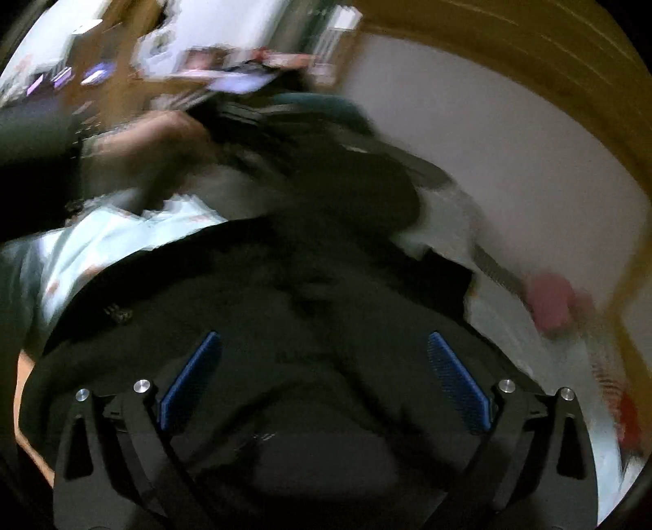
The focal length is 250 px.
<question>Of the spot at pixel [387, 213] and the spot at pixel [219, 157], which sits deeper in the scene?</question>
<answer>the spot at pixel [387, 213]</answer>
<question>How much distance separates the camera from the spot at pixel [255, 314]?</question>
<answer>about 25.0 cm</answer>
<question>In this image, which is closer: the spot at pixel [472, 425] or the spot at pixel [203, 163]?</question>
<answer>the spot at pixel [472, 425]</answer>
<question>Please report the distance between the lens and the spot at pixel [422, 116].</question>
<answer>about 100.6 cm</answer>
